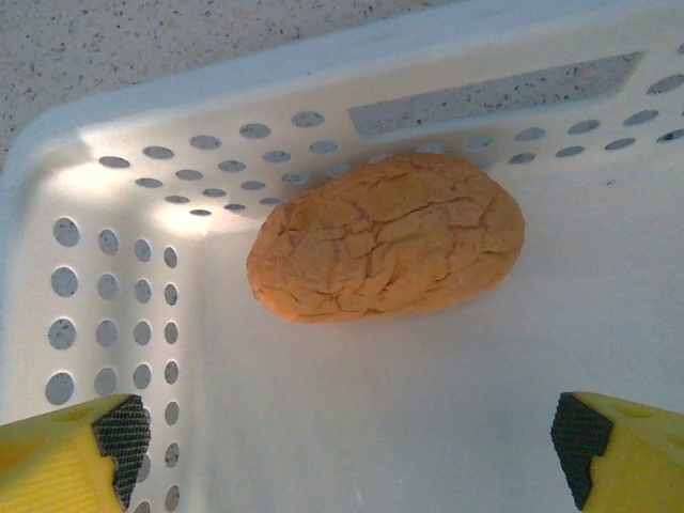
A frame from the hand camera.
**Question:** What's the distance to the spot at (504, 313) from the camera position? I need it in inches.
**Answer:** Roughly 5.9 in from the viewpoint.

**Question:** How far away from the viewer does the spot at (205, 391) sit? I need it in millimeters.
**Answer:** Around 176 mm.

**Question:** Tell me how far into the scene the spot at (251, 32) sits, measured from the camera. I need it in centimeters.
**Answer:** About 20.0 cm from the camera.

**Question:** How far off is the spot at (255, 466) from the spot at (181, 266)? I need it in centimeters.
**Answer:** Roughly 8.6 cm in a straight line.

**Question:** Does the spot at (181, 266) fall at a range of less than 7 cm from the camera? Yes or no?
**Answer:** no

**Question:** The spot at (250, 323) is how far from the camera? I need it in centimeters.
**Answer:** 17.6 cm, roughly.

